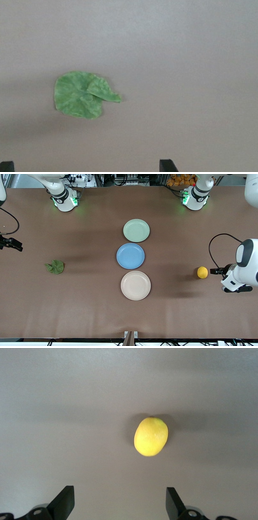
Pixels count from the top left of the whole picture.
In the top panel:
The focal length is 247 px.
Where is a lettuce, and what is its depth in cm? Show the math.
Position in the image: (82, 95)
Opposite edges: (54, 90), (121, 101)
Size in the image = sqrt((121 - 54)^2 + (101 - 90)^2) = 68 px
Physical size ≈ 14.5 cm
Distance from the camera = focal length * physical size / size in the image = 247 * 14.5 / 68 = 52.7 cm
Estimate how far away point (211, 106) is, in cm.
55.0
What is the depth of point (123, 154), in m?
0.552
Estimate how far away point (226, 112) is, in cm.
55.3
